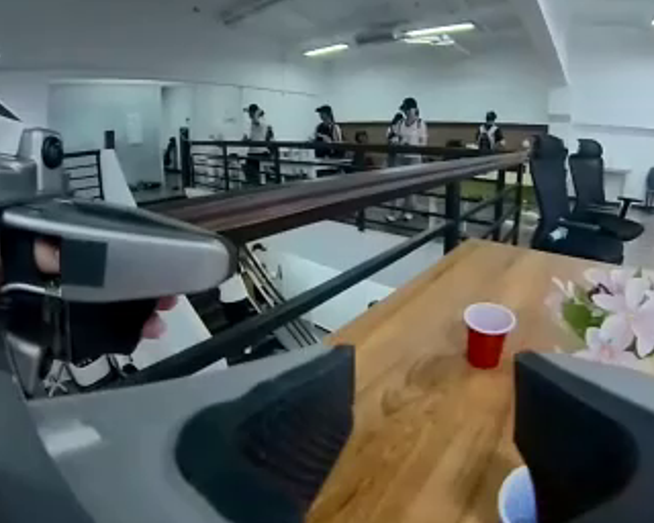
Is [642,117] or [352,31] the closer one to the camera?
[642,117]

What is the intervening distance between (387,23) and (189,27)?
368.7cm

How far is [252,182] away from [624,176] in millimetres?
6244

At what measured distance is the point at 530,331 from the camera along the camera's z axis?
474mm

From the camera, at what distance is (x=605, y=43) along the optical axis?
2.869m

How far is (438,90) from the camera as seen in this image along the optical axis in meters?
5.231

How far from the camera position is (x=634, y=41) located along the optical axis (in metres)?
2.507

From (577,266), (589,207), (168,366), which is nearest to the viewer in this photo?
(168,366)

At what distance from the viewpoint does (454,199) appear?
42.78 inches

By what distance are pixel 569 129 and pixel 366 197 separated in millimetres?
5515

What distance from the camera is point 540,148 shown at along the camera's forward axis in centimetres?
154.2

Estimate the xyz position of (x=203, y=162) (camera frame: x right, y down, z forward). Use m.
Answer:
(-2.184, -1.609, 5.287)

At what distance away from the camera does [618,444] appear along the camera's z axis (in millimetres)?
43

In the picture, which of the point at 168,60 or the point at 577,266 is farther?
the point at 168,60

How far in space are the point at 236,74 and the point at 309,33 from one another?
182.9 cm

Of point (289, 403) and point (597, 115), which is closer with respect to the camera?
point (289, 403)

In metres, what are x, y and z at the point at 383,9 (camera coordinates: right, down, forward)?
(0.709, -4.383, 4.296)

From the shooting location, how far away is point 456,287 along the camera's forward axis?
2.163ft

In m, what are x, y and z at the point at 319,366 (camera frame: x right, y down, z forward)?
(-0.003, 0.029, 0.090)

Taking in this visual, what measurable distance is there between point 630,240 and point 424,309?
2.296 meters

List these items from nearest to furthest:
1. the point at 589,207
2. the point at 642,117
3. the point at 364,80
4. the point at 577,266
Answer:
the point at 577,266 < the point at 589,207 < the point at 642,117 < the point at 364,80

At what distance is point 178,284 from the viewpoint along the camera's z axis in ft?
0.486

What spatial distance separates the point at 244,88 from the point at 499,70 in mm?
5077
